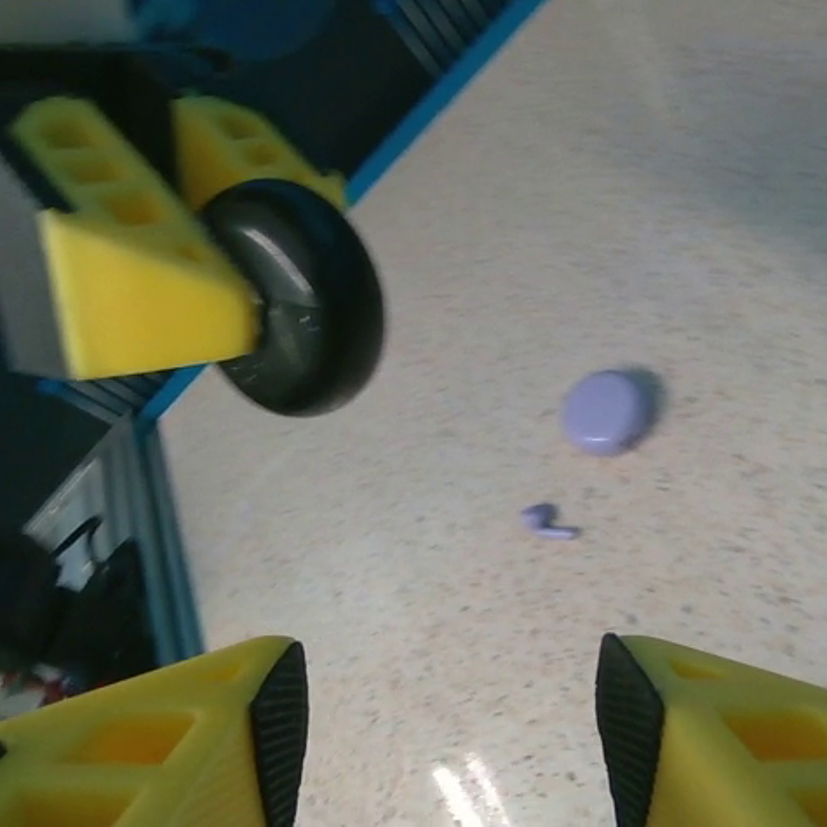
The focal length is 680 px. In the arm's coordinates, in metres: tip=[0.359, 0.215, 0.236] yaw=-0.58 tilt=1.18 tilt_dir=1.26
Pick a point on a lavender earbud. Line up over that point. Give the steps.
Lavender earbud: at (545, 521)
Where the gripper would land: (806, 820)
Offset right in the image ≈ -0.089 m
Offset up in the image ≈ 0.149 m
Image right, in the arm's axes = (cos(yaw), sin(yaw)) = (cos(-0.58), sin(-0.58)) = (0.836, -0.548)
Image up, in the arm's axes = (-sin(yaw), cos(yaw)) = (0.548, 0.836)
Move = offset right × image right + offset up × image up = -0.089 × (0.836, -0.548) + 0.149 × (0.548, 0.836) = (0.007, 0.173) m
New position = tip + move = (0.359, 0.215) + (0.007, 0.173) = (0.366, 0.388) m
Distance to move = √(0.007² + 0.173²) = 0.173 m
Lined up before the move (within 0.02 m)? 0.173 ≥ 0.02, so no
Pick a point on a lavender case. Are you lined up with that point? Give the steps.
Lavender case: at (606, 411)
Where the gripper would land: (806, 820)
Offset right in the image ≈ -0.038 m
Offset up in the image ≈ 0.190 m
Image right, in the arm's axes = (cos(yaw), sin(yaw)) = (cos(-0.58), sin(-0.58)) = (0.836, -0.548)
Image up, in the arm's axes = (-sin(yaw), cos(yaw)) = (0.548, 0.836)
Move = offset right × image right + offset up × image up = -0.038 × (0.836, -0.548) + 0.190 × (0.548, 0.836) = (0.072, 0.180) m
New position = tip + move = (0.359, 0.215) + (0.072, 0.180) = (0.431, 0.395) m
Distance to move = √(0.072² + 0.180²) = 0.194 m
Lined up (within 0.02 m)? 0.194 ≥ 0.02, so no
